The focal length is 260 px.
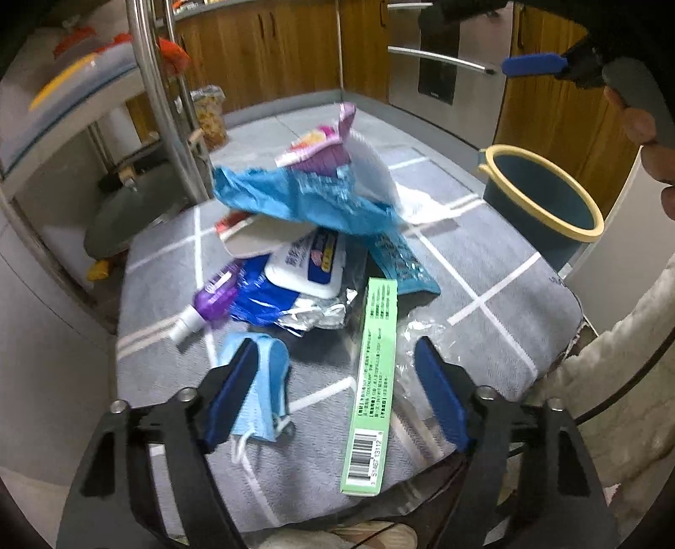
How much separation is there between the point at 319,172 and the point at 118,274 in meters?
0.40

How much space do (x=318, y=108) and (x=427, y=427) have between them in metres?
1.61

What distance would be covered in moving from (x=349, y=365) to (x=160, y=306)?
0.21m

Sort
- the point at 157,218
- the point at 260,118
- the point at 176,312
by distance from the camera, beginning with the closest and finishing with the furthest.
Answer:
the point at 176,312, the point at 157,218, the point at 260,118

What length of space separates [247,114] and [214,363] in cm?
146.3

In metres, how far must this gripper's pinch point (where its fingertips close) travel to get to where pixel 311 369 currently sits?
0.08

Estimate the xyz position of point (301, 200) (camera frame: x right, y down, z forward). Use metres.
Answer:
(-0.023, -0.052, 0.171)

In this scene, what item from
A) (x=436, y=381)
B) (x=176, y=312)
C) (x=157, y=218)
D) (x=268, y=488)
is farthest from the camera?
(x=157, y=218)

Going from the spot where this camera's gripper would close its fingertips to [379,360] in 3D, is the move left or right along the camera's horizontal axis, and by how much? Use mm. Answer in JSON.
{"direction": "right", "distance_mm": 24}

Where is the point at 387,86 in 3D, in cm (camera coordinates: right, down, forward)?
(25.0, -88.8, 95.5)

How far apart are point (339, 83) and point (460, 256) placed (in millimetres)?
1549

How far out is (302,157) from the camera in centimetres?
15.7

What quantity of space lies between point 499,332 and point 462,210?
7.10 inches

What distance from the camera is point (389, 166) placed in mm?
383

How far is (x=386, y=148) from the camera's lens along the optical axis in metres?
0.93

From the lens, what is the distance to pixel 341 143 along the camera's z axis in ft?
0.53

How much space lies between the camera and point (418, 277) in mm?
227

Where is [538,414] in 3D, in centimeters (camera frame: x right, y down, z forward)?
(6.8, 4.6, 5.7)

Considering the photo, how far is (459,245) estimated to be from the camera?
27.4cm

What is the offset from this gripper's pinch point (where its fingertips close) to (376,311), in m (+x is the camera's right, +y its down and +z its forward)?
(0.025, -0.015, 0.020)

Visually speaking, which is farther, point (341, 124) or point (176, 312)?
point (176, 312)

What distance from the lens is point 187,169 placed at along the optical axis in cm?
32.5

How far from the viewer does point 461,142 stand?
0.77 metres

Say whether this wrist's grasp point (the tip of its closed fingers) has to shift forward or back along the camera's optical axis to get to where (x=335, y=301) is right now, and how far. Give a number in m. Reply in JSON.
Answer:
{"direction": "forward", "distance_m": 0.074}

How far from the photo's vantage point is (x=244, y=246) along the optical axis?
8.07 inches

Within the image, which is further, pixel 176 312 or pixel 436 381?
pixel 176 312
